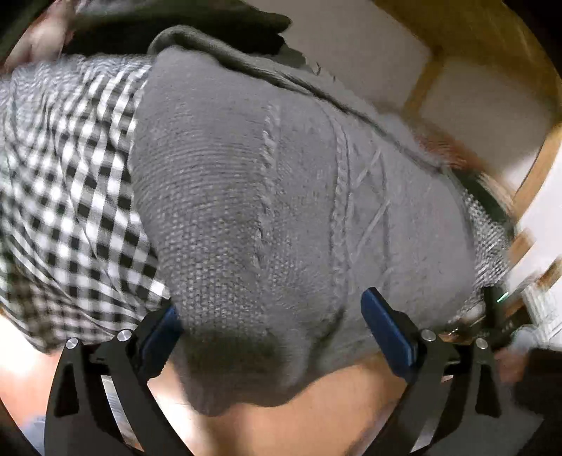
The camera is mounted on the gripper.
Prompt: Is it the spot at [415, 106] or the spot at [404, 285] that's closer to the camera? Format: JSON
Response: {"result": "spot at [404, 285]"}

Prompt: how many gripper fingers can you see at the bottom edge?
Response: Two gripper fingers

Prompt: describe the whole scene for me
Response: A grey knit item with raised cable-like lines hangs over a surface covered in black and white checked fabric, with something dark behind it at the top. Two black gripper fingers reach in from the bottom, one on the left and one on the right. The background is blurry, with a light brown floor and wooden-looking bars on the right.

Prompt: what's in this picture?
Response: A grey knitted garment is draped over a black and white checked cloth, with two dark gripper fingers in front of it.

